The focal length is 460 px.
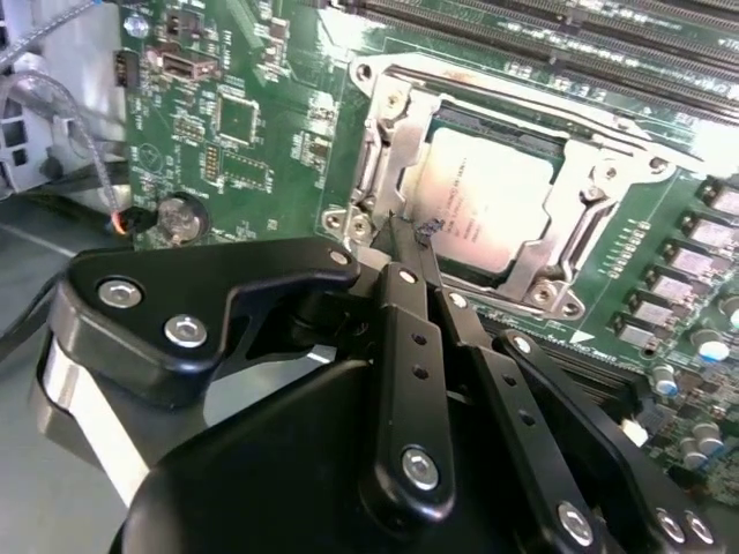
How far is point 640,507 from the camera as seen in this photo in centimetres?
7.9

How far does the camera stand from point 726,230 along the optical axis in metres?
0.132

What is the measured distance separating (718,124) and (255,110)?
145 millimetres

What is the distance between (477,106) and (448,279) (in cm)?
6.1

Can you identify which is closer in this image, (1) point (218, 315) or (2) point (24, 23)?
(1) point (218, 315)

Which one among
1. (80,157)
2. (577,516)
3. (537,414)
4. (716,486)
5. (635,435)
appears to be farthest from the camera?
(80,157)

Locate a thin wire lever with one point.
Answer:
(508,98)

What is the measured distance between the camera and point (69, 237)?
0.773ft

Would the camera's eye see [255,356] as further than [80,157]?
No

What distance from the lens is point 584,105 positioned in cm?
13.2

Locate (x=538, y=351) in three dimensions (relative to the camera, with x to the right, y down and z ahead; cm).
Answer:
(4.4, 2.0, 11.9)

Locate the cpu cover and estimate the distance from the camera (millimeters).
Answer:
(601, 214), 142 millimeters

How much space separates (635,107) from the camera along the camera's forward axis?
0.422 feet

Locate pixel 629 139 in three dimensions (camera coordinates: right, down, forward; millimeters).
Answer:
(77, -40, 132)

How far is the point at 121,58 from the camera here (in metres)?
0.170

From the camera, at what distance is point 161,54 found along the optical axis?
0.153 metres

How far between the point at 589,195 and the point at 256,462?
125 mm

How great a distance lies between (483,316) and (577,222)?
52 millimetres

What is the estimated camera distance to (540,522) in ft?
0.206
